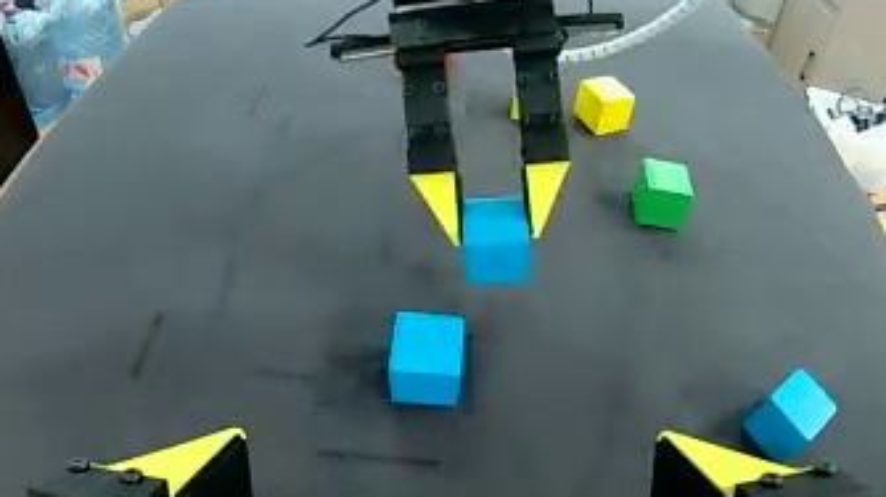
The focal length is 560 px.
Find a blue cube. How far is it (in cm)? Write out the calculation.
Pixel: (427, 358)
Edges: (427, 315), (427, 405)
Apparent size = 405 - 315 = 90 px
Real size ~ 4.0 cm
Depth = focal length * real size / apparent size = 560 * 4.0 / 90 = 24.9 cm
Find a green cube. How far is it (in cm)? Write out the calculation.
Pixel: (662, 196)
Edges: (662, 159), (662, 228)
Apparent size = 228 - 159 = 69 px
Real size ~ 4.2 cm
Depth = focal length * real size / apparent size = 560 * 4.2 / 69 = 34.1 cm
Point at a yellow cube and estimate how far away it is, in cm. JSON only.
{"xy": [601, 99], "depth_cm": 37.6}
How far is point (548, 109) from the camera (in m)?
0.246
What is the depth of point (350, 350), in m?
0.263
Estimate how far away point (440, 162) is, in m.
0.252
